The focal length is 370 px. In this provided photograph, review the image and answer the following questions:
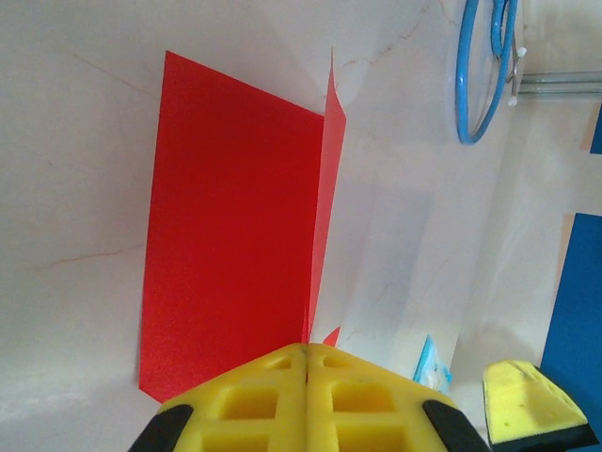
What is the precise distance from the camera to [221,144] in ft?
0.389

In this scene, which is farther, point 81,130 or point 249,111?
point 249,111

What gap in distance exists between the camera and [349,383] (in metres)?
0.071

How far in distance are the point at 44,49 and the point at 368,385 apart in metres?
0.098

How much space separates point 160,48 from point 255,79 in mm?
38

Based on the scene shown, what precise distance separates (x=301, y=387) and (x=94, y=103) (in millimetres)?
82

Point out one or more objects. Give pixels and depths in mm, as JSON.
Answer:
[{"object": "red sheet", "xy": [226, 235], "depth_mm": 123}]

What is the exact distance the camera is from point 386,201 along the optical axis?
0.252m

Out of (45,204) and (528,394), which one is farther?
(528,394)

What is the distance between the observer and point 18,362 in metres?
0.087

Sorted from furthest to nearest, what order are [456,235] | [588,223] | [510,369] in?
[588,223], [456,235], [510,369]

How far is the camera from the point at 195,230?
117 millimetres

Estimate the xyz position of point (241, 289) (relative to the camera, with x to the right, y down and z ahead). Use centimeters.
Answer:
(-2.1, 2.2, 12.9)

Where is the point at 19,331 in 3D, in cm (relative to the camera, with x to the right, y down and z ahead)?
(-6.7, 2.5, 8.6)

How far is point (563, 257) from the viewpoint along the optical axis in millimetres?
634

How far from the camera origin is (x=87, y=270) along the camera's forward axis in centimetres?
9.7

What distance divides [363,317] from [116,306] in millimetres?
187

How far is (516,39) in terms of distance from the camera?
21.34 inches
